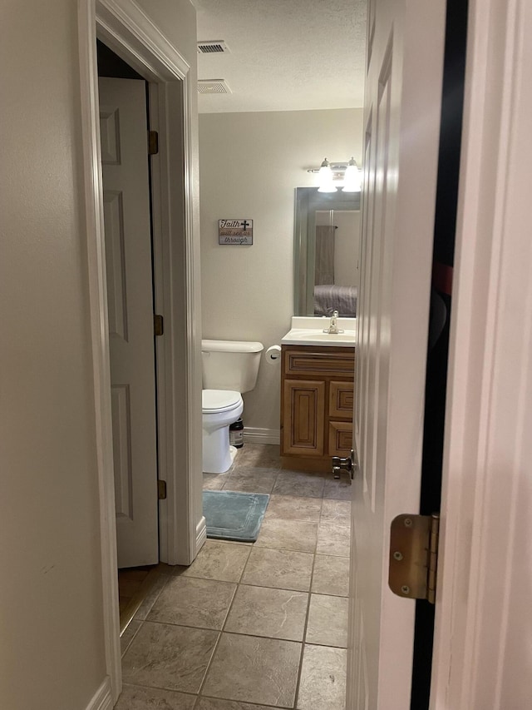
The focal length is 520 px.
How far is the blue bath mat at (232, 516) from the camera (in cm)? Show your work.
Edge pixels: (202, 503), (268, 503)
Physical size ~ 36.3 cm
Size in the image = 268 - 202 = 66 px
Distance from the camera = focal length * physical size / size in the image = 520 * 36.3 / 66 = 286.0 cm
